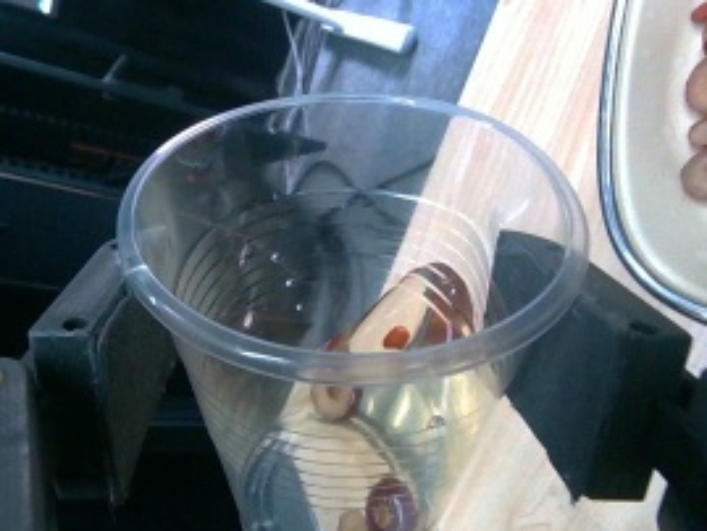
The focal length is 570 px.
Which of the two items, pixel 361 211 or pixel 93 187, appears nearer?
pixel 361 211

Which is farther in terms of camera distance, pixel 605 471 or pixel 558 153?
pixel 558 153

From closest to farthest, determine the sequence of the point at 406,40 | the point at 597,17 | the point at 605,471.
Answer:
the point at 605,471 < the point at 597,17 < the point at 406,40

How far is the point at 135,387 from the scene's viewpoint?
0.268ft

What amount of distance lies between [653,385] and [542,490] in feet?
0.886

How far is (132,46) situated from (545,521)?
1.898 metres

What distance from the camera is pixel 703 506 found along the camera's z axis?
2.74 inches

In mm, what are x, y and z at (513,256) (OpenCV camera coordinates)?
(26, -2, 100)

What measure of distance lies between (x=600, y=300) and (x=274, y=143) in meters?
0.070

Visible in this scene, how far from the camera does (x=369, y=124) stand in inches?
4.79

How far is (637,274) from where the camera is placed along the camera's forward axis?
0.155m

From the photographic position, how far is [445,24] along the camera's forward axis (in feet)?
4.540

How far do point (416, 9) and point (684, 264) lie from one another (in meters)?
1.482

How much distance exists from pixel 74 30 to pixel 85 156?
398 mm

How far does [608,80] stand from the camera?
0.169 metres

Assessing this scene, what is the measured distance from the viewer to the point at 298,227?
136 millimetres

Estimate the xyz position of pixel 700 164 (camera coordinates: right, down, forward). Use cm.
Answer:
(9.3, -2.8, 16.7)

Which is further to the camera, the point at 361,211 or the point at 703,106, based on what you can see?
the point at 703,106

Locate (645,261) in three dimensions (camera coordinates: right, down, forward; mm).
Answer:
(73, -1, 155)

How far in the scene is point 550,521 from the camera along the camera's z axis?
0.313 m

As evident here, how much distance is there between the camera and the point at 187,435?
1.205 m

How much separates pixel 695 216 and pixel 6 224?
129.0cm

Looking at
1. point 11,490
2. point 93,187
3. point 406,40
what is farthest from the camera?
point 406,40
